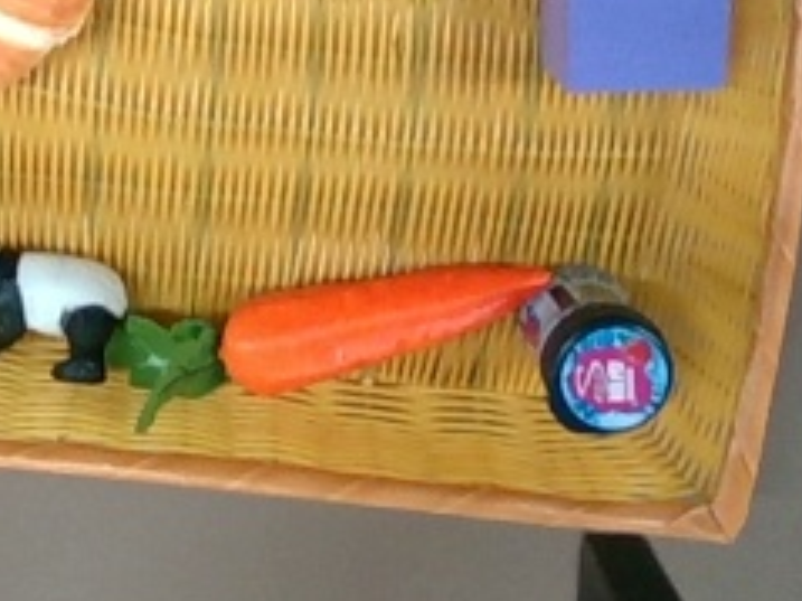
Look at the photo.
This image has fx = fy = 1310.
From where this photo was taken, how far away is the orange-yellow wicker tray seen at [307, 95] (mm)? around 559 millimetres
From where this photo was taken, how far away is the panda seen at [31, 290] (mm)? around 546 millimetres
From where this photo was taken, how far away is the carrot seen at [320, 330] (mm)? around 549 millimetres
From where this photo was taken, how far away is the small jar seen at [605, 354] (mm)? around 491 millimetres
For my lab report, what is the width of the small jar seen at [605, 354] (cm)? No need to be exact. around 5 centimetres
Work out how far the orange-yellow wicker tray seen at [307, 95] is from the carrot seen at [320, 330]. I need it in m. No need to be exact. around 0.10 metres
